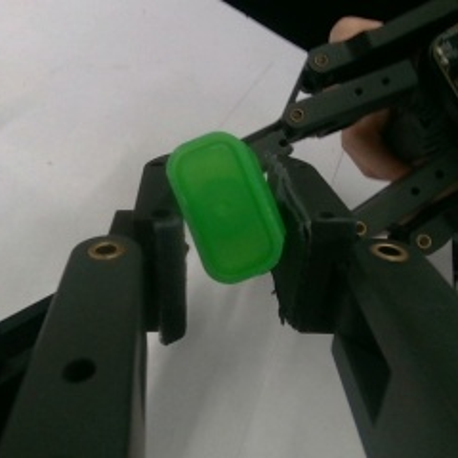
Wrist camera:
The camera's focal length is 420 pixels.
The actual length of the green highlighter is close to 0.030 m.
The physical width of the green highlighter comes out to 0.018 m.
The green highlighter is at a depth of 0.086 m.
